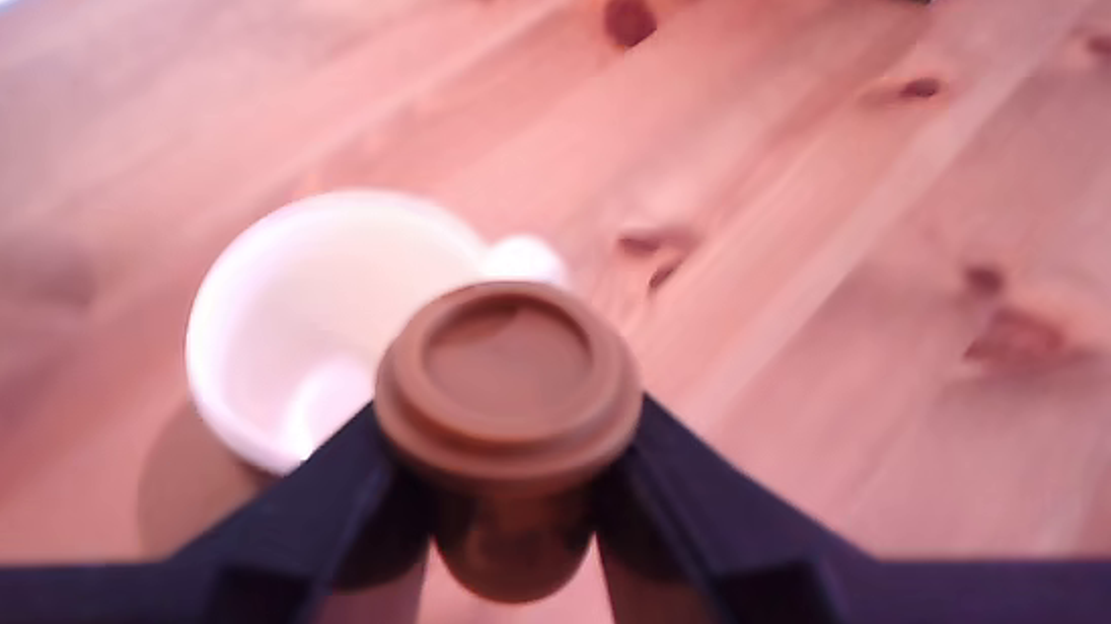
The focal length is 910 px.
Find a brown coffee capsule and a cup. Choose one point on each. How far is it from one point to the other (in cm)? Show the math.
Brown coffee capsule: pixel (509, 392), depth ≈ 10.1 cm
Cup: pixel (303, 304), depth ≈ 27.4 cm
Gap across the image ≈ 5.6 cm
Depth gap = 27.4 − 10.1 = 17.3 cm
Straight-line distance = √(gap across the image² + depth gap²) = √(5.6² + 17.3²) = 18.2 cm
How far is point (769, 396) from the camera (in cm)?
31.0
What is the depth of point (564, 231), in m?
0.354
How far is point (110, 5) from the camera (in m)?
0.439
